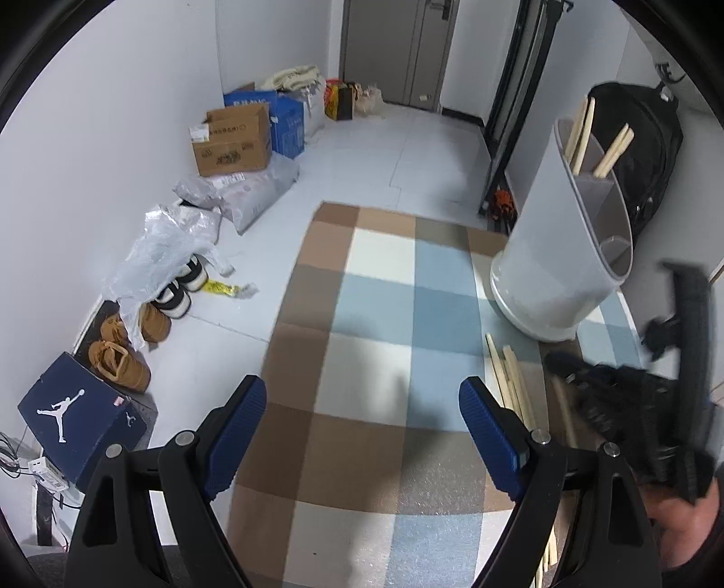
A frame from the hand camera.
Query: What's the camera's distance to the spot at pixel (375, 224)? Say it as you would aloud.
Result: Twenty-nine centimetres.
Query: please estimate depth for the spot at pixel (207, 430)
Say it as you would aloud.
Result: Seven centimetres.
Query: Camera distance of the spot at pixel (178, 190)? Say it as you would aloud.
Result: Seventy-seven centimetres.
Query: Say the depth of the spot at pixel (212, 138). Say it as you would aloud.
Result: Seventy-one centimetres.
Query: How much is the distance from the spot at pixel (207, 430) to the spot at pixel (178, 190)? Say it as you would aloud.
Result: One hundred four centimetres.
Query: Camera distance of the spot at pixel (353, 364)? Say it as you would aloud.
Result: Twenty centimetres.
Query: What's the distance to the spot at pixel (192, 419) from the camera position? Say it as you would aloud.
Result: Fifty-two centimetres.
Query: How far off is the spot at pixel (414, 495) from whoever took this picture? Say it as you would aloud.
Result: Fifteen centimetres.
